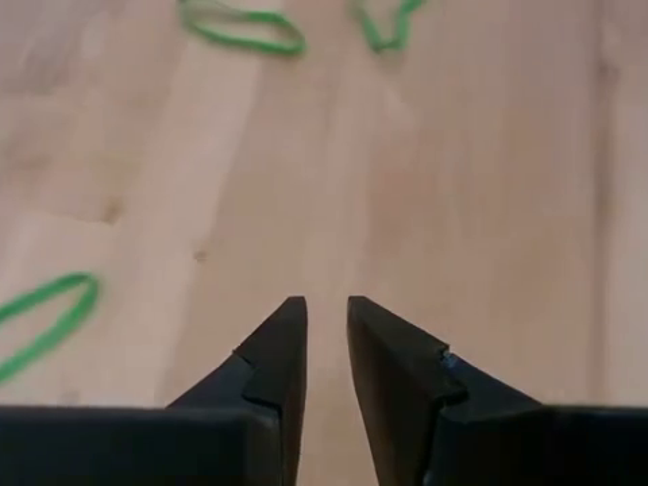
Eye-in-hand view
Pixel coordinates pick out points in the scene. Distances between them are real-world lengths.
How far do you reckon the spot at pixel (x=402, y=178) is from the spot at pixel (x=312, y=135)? about 53 millimeters
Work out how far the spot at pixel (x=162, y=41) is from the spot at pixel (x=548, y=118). about 224 millimeters
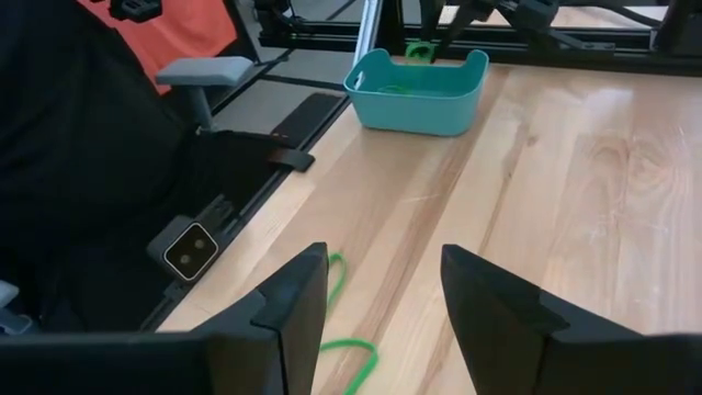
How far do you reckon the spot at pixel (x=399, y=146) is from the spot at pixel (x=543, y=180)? about 154 millimeters
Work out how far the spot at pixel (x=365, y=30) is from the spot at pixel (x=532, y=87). about 234 millimeters
